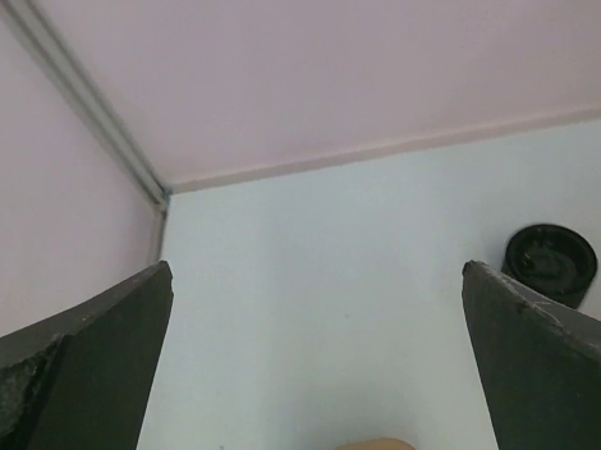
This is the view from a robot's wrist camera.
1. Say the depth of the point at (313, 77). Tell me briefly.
It's about 64.7 cm away.
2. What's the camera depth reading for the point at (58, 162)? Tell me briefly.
Approximately 59.0 cm.
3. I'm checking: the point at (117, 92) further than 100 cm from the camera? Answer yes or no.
no
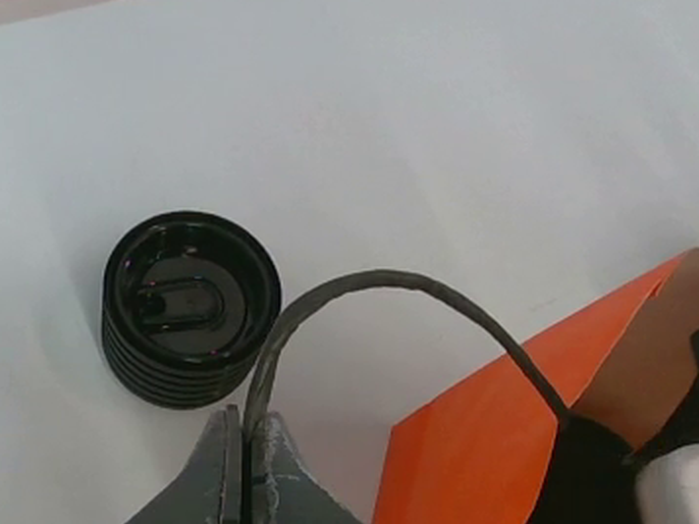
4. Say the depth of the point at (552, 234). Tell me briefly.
It's about 55.8 cm away.
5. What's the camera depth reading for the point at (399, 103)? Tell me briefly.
Approximately 56.7 cm.
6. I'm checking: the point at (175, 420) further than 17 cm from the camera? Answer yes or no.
yes
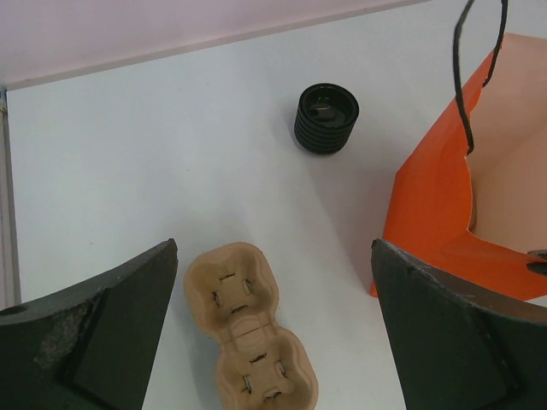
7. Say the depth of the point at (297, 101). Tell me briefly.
It's about 58.6 cm away.
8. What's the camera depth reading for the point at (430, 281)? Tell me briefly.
Approximately 9.5 cm.
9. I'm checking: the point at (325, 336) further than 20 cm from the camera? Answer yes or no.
yes
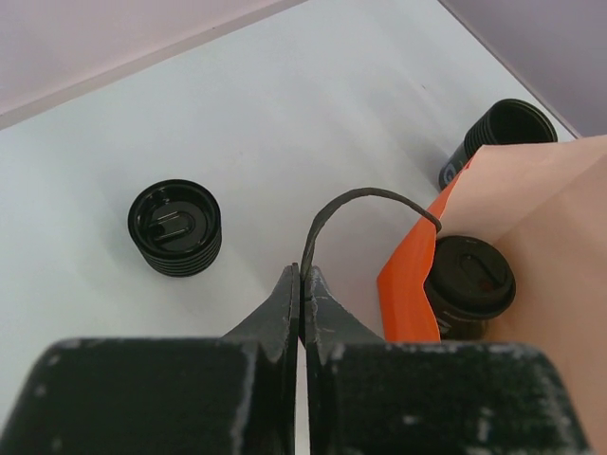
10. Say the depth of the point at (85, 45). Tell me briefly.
It's about 46.5 cm away.
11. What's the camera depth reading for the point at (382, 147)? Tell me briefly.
Approximately 54.4 cm.
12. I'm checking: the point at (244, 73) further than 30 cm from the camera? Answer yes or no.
yes
